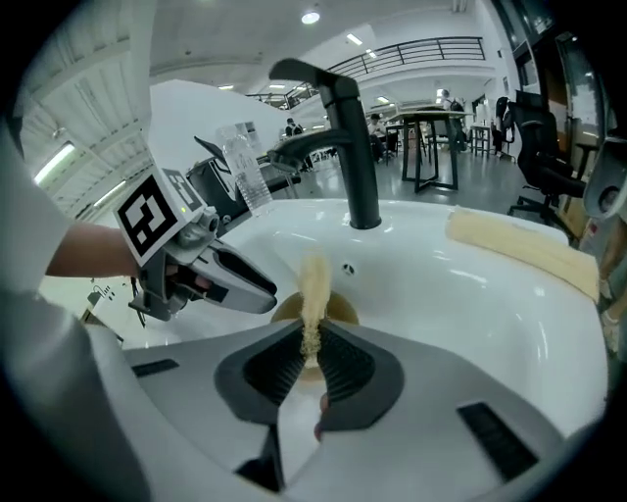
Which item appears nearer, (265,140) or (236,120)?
(236,120)

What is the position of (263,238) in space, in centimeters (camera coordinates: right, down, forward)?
(-10.5, -1.6, 29.0)

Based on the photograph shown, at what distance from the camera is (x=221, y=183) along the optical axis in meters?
2.018

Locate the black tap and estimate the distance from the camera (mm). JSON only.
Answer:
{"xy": [353, 148], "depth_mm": 138}

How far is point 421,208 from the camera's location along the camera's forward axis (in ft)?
0.594

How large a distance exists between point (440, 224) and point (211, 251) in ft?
0.909

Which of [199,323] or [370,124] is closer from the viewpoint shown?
[199,323]

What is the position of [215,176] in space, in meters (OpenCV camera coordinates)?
(-1.547, -1.084, 1.913)

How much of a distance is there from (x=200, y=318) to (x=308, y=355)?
18.4 centimetres

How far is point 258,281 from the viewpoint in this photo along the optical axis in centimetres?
18.9

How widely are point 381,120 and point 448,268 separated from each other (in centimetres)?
406.0

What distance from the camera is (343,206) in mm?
254

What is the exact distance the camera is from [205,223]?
14.5cm

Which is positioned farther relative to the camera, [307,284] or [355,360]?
[307,284]

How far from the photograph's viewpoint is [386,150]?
249.4 centimetres

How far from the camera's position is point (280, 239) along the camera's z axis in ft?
0.905

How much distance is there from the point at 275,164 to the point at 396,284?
6.47 inches

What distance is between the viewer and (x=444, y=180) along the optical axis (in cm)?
131.0
